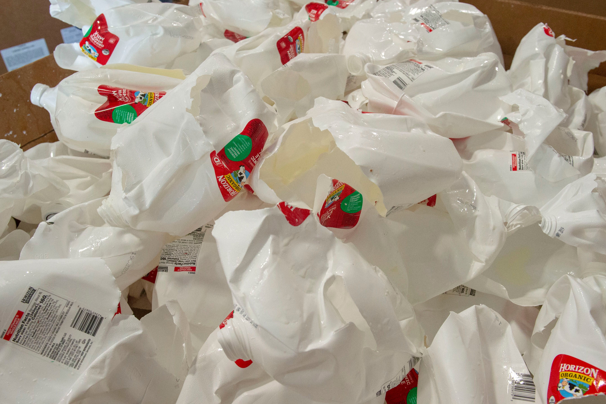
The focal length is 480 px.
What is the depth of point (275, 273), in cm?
48.7
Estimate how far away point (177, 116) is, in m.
0.60
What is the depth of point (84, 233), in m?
0.65
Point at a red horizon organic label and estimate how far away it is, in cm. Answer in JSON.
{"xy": [580, 381], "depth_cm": 50.8}
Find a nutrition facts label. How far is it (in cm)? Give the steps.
Position in the image: (53, 327)
Endpoints: (13, 315), (94, 340)
Apparent size = sqrt((94 - 13)^2 + (340 - 315)^2) = 85 px
True size: about 8.8 cm
Distance = focal length * true size / apparent size = 480 * 8.8 / 85 = 49.7 cm
